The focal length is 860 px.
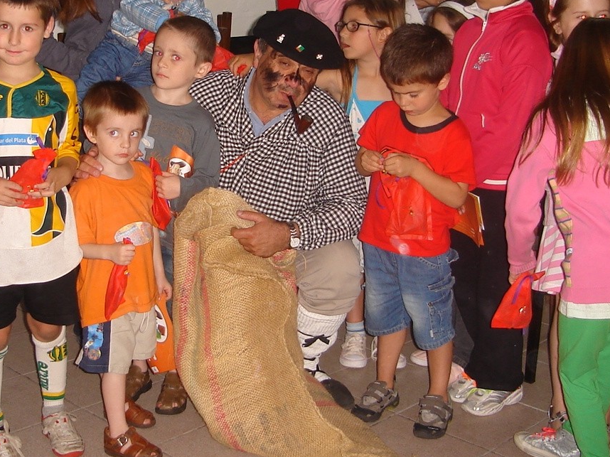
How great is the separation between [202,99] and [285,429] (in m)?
1.08

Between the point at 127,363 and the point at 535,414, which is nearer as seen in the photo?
the point at 127,363

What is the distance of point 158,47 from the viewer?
263cm

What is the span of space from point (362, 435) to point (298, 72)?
114cm

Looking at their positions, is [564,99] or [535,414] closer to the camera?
[564,99]

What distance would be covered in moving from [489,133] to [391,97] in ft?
1.26

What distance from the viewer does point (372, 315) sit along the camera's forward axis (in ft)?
9.61

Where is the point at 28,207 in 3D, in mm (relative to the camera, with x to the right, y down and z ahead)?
(-772, -58, 2343)

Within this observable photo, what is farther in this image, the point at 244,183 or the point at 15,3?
the point at 244,183

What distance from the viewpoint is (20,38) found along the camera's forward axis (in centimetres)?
233

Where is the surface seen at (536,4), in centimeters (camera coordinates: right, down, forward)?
(78, -76, 293)

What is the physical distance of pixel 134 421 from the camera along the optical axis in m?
2.85

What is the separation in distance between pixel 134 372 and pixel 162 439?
349 millimetres

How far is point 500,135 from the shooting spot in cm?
283

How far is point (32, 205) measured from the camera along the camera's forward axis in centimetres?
232

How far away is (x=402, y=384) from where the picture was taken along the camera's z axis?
324 cm

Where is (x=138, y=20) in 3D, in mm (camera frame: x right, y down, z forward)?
(-590, -738, 2965)

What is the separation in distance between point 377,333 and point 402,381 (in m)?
0.40

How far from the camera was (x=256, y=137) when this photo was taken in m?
2.80

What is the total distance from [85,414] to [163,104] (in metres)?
1.09

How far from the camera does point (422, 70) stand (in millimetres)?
2622
